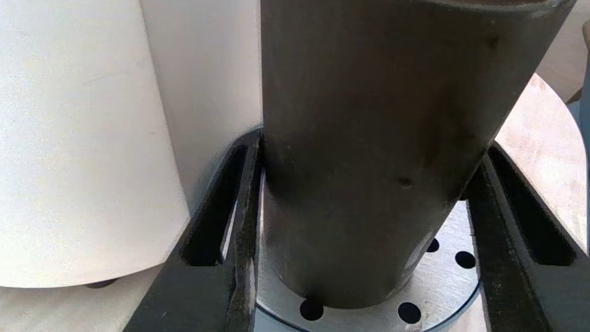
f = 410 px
<question>quick q: the drip tray located at 359,320 farther from cam than the spot at 372,119? Reply YES or NO.</question>
<answer>YES</answer>
<question>please estimate depth for the cup located at 384,117
(in centimeters)</question>
<answer>8.5 centimeters</answer>
<question>For the spot at 449,288 and the spot at 462,140, whose distance to the camera is larger?</question>
<answer>The spot at 449,288</answer>
